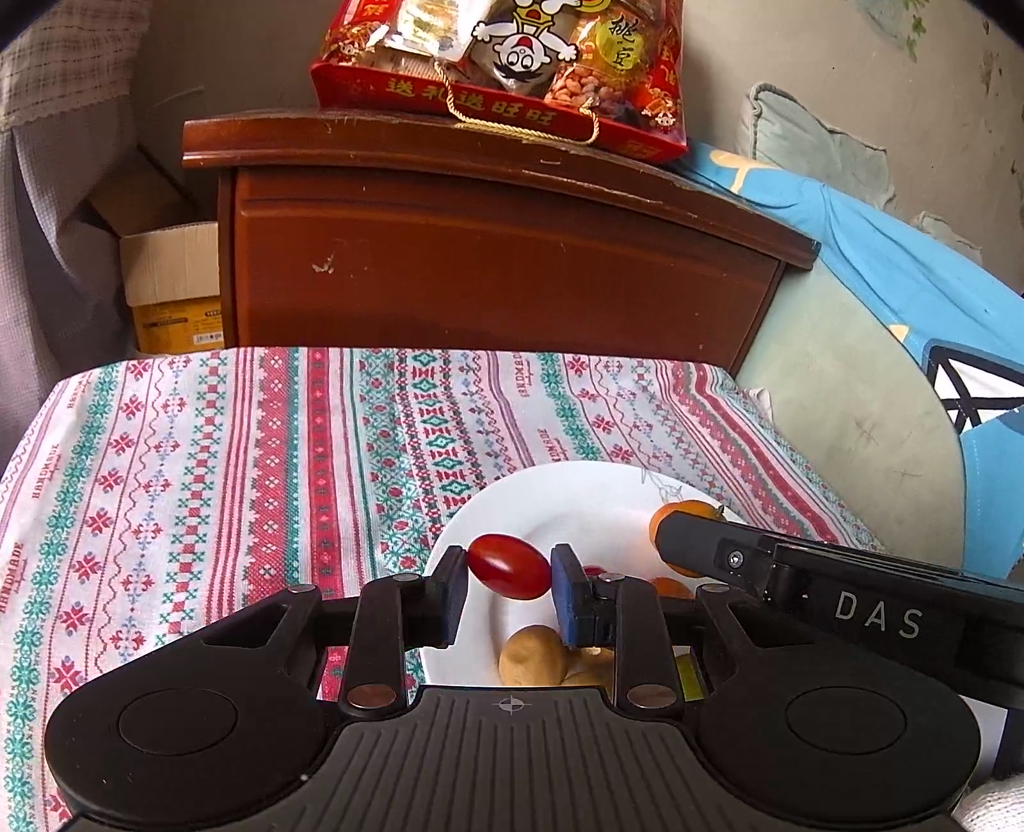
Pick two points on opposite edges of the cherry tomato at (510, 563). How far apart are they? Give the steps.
Real size ≈ 1.8 cm
Edges: (495, 593), (523, 541)
Size in the image = √((523 − 495)² + (593 − 541)²) = 59 px
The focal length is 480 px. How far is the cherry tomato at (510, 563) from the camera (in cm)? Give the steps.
Depth = focal length × real size / size in the image = 480 × 1.8 / 59 = 14.6 cm
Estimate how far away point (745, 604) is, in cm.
8.6
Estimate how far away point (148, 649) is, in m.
0.136
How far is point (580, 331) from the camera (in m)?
0.357
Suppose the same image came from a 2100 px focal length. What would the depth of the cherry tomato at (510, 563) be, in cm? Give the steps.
Depth = focal length × real size / size in the image = 2100 × 1.8 / 59 = 64.1 cm
